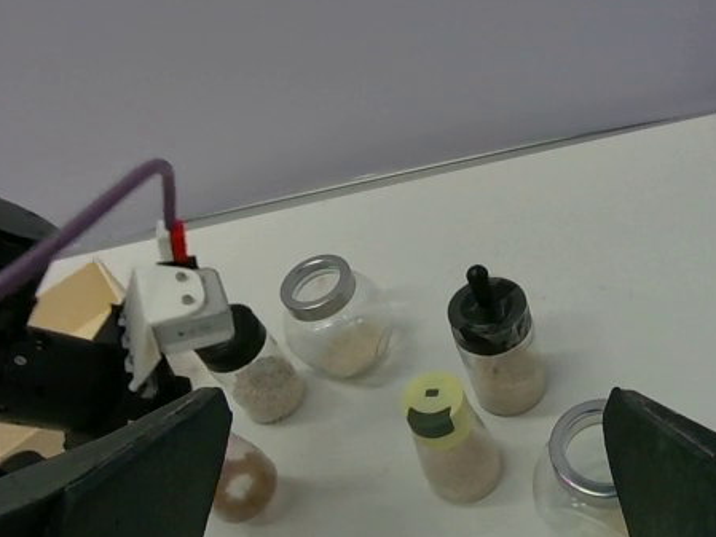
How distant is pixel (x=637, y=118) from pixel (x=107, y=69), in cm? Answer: 65.1
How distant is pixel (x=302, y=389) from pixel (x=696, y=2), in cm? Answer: 59.0
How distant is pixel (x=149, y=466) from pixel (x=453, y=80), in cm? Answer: 72.0
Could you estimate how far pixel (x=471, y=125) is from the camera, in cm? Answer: 80.3
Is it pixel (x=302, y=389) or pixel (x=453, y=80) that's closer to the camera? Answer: pixel (x=302, y=389)
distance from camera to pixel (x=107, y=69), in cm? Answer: 79.4
